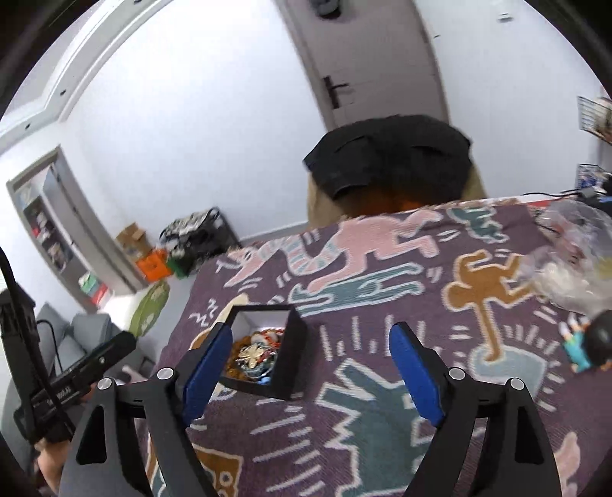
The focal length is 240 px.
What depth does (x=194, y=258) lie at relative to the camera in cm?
201.9

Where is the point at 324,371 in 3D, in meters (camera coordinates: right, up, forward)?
(0.019, -0.137, 0.278)

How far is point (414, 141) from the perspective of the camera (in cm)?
52.5

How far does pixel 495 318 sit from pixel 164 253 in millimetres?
2552

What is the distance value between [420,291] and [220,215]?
1.846 metres

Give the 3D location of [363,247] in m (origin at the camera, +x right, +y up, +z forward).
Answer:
(0.099, 0.029, 0.428)

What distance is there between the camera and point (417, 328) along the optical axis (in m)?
0.276

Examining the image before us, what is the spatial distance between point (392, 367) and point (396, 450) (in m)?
0.104

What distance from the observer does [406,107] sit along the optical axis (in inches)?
48.52

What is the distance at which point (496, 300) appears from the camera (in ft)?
0.822

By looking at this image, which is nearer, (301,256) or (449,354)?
(449,354)

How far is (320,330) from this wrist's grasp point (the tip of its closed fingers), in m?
0.209

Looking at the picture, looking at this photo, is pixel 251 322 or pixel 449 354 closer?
pixel 449 354

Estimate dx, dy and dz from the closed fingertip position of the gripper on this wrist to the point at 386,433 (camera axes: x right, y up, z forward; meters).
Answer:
(0.081, -0.144, 0.063)

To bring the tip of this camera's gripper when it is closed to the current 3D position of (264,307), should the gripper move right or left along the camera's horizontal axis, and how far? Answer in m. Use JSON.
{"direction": "left", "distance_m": 0.064}

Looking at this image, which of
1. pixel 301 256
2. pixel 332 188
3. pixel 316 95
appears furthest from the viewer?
pixel 316 95

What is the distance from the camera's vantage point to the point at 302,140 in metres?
1.468

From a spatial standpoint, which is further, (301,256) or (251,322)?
(301,256)

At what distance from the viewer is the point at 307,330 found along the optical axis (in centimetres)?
33.4

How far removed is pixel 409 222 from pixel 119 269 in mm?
3023

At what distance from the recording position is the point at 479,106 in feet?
2.612

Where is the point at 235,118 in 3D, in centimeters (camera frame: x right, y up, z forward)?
(-51.8, 100.7, 135.8)

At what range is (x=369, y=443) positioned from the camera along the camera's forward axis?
190 millimetres

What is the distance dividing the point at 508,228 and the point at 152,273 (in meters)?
2.898

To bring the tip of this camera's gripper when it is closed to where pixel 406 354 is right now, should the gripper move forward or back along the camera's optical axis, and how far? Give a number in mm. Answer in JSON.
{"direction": "back", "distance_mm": 36}

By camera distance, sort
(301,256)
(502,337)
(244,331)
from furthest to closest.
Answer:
(301,256)
(244,331)
(502,337)

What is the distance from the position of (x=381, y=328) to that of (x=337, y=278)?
0.127m
